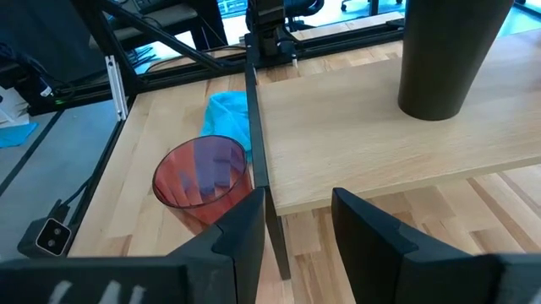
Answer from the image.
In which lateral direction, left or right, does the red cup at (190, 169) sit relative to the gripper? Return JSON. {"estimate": "left"}
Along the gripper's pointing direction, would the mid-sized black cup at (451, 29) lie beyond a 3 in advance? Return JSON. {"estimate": true}
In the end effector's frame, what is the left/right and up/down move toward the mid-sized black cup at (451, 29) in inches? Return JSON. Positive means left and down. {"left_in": -4.8, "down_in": -2.8}
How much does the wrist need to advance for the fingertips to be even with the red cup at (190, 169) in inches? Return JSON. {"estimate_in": 7.0}
